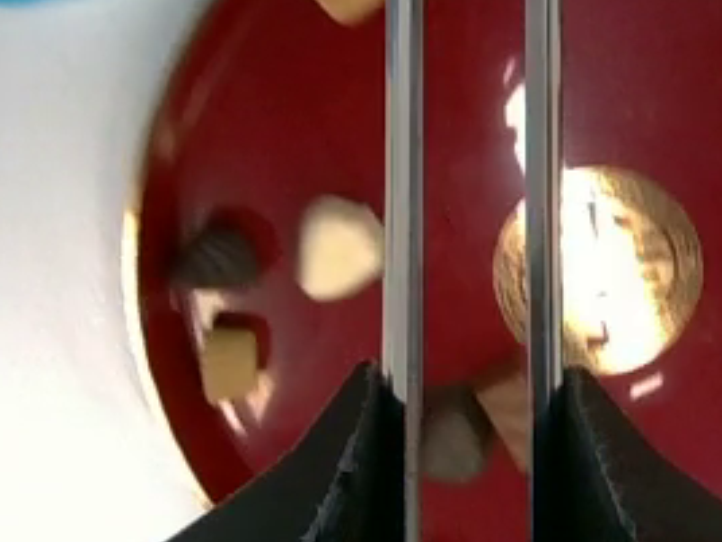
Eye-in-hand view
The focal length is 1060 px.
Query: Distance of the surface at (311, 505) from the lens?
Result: 9.6 cm
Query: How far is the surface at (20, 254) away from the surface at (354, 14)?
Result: 14.0 cm
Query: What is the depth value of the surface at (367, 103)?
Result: 34.2 cm
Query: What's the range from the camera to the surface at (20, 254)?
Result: 36.9 cm
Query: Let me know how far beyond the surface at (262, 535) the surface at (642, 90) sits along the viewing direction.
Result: 24.5 cm
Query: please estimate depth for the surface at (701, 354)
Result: 35.9 cm
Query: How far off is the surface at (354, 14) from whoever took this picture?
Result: 32.5 cm
